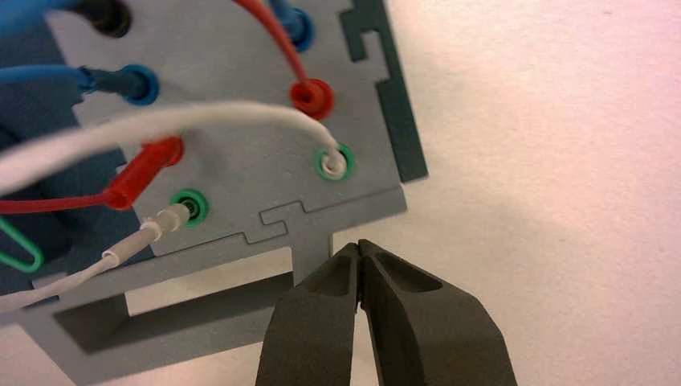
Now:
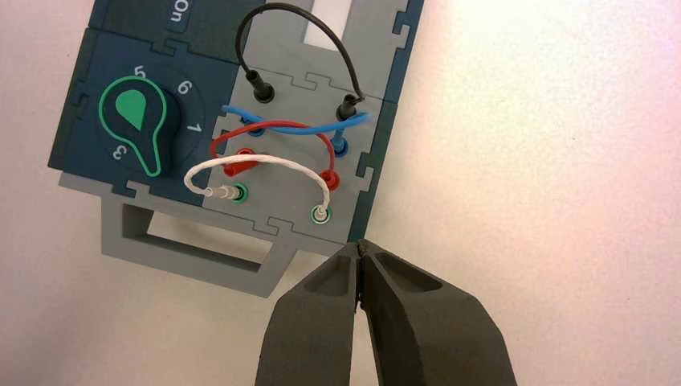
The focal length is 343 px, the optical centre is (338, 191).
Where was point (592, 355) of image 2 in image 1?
[603, 323]
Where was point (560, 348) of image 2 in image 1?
[561, 318]
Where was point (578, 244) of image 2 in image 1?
[599, 183]
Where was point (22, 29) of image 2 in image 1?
out of view
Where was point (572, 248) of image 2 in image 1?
[589, 188]
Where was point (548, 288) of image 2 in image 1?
[550, 246]
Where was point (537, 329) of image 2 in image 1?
[532, 298]
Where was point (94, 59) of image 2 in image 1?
out of view
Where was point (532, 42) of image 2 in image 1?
out of view
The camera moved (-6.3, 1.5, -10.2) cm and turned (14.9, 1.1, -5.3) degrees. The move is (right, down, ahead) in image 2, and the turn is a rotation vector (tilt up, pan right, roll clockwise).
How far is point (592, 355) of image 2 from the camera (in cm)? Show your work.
Match in image 1: (603, 323)
Lens distortion: small
Corrected for the turn = (603, 323) rotated by (-14.9, -1.1, 5.3) degrees = (615, 466)
Parallax in y = 466 − 355 = 111 px
Pixels from centre = 466 − 191 = 275 px
Depth = (focal length × move down − pixels from centre × move ahead) ÷ parallax = (343 × 1.5 − 275 × (-10.2)) ÷ 111 = (514.5 − (-2805)) ÷ 111 = 3319.5 ÷ 111 = 29.9 cm
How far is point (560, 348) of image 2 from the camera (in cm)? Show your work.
Match in image 1: (561, 318)
Lens distortion: small
Corrected for the turn = (561, 318) rotated by (-14.9, -1.1, 5.3) degrees = (567, 455)
Parallax in y = 455 − 348 = 107 px
Pixels from centre = 455 − 191 = 264 px
Depth = (focal length × move down − pixels from centre × move ahead) ÷ parallax = (343 × 1.5 − 264 × (-10.2)) ÷ 107 = (514.5 − (-2692.8)) ÷ 107 = 3207.3 ÷ 107 = 30.0 cm
